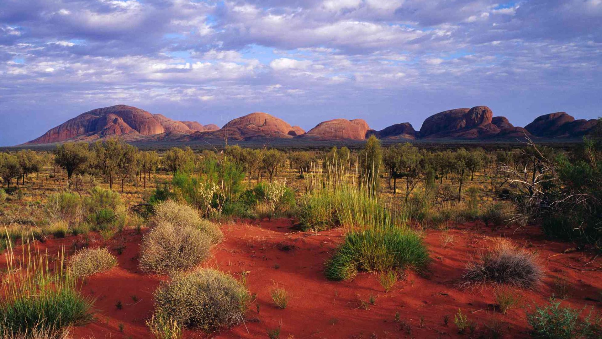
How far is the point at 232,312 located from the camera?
162 inches

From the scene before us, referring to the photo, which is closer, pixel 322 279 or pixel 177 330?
pixel 177 330

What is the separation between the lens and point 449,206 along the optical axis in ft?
33.8

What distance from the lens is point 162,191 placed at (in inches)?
490

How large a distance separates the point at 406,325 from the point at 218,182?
867 cm

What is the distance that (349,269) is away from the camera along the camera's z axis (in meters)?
5.12

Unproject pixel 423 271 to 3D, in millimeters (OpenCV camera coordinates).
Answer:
(1811, 1504, 5184)

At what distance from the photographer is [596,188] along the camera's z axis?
6051 millimetres

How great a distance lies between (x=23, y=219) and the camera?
13727 mm

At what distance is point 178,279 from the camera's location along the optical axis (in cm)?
444

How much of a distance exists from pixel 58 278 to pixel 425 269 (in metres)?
5.28

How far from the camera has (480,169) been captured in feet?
131

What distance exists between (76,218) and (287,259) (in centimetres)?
869

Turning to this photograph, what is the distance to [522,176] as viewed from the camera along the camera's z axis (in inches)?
288

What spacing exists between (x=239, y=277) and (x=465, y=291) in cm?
322

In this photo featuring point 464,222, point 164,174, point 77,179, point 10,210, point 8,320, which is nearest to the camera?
point 8,320

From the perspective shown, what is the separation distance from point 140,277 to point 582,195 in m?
7.45

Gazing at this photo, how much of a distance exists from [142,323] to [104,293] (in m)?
1.17

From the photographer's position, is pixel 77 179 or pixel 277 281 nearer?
pixel 277 281

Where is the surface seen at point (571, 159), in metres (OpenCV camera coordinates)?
(15.03, -0.55, 19.44)

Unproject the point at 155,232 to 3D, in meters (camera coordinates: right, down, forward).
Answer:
(-2.42, 1.05, 5.79)

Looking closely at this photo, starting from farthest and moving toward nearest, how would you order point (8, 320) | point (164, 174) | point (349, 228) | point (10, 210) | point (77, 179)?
point (164, 174) → point (77, 179) → point (10, 210) → point (349, 228) → point (8, 320)

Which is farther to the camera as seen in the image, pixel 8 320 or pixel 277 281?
pixel 277 281
